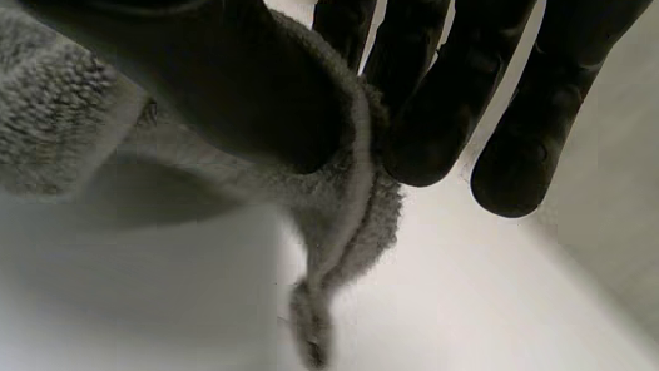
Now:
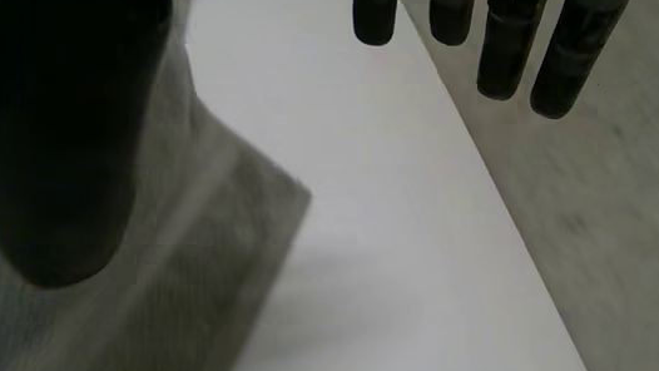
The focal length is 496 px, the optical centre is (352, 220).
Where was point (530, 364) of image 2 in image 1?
[541, 305]
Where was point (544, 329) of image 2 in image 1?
[541, 274]
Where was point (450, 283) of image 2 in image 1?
[445, 249]
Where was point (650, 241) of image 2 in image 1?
[607, 164]
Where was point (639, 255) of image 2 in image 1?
[601, 179]
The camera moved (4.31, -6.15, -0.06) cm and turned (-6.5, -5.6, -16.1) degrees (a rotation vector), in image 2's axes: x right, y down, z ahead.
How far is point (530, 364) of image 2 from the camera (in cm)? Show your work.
Same point in image 1: (541, 305)
Lens distortion: small
Corrected for the turn = (541, 305) rotated by (6.5, 5.6, 16.1) degrees = (570, 308)
Parallax in y = 308 - 364 = -56 px
Pixels from centre = 308 - 220 = 88 px
Depth = (focal length * move down - pixels from centre * move ahead) / parallax = (496 * (-6.15) - 88 * (-0.06)) / (-56) = (-3050.4 - (-5.28)) / (-56) = -3045.12 / (-56) = 54.4 cm
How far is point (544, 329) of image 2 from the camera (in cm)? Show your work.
Same point in image 1: (541, 274)
Lens distortion: small
Corrected for the turn = (541, 274) rotated by (6.5, 5.6, 16.1) degrees = (580, 278)
Parallax in y = 278 - 329 = -51 px
Pixels from centre = 278 - 220 = 58 px
Depth = (focal length * move down - pixels from centre * move ahead) / parallax = (496 * (-6.15) - 58 * (-0.06)) / (-51) = (-3050.4 - (-3.48)) / (-51) = -3046.92 / (-51) = 59.7 cm
